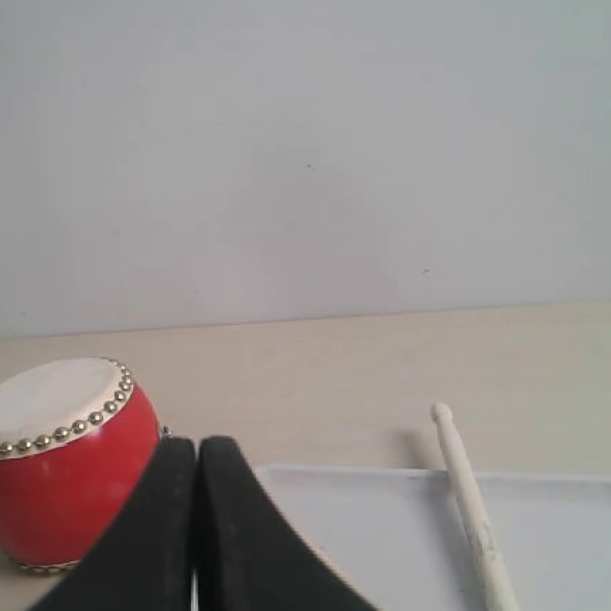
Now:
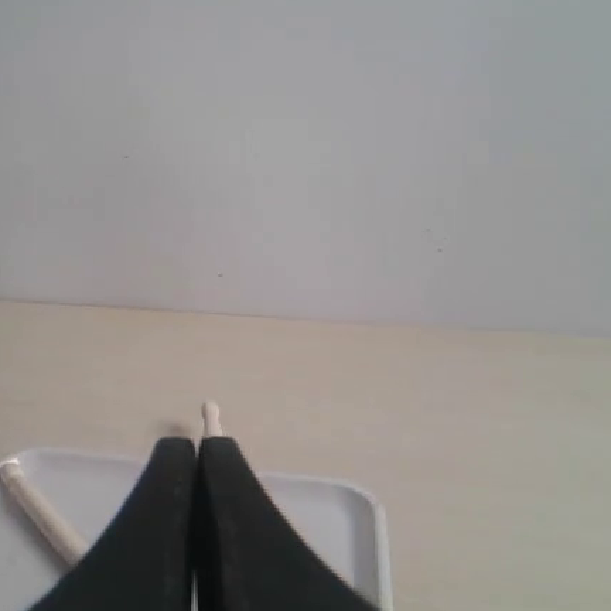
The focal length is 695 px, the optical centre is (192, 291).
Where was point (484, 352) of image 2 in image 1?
out of view
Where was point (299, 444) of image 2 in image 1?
[552, 441]
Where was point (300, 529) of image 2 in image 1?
[570, 535]
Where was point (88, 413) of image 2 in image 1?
[310, 427]
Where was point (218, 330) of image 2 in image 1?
[435, 327]
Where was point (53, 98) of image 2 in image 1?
[231, 123]
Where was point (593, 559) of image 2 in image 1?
out of view
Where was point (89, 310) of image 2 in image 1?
[295, 324]
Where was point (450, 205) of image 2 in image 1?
out of view
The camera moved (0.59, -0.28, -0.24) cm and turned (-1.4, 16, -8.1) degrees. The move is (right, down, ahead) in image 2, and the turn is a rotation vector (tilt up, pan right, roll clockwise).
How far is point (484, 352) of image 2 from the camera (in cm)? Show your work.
In image 1: out of view, so can't triangulate
Depth ≈ 61.4 cm
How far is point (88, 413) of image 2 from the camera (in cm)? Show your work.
In image 1: (310, 427)
Lens distortion: small
Without the rotation = (310, 427) rotated by (1.4, -16, 8.1) degrees = (96, 410)
Disparity in x = 96 − 88 = 8 px, too small to triangulate
Depth ≈ 53.9 cm
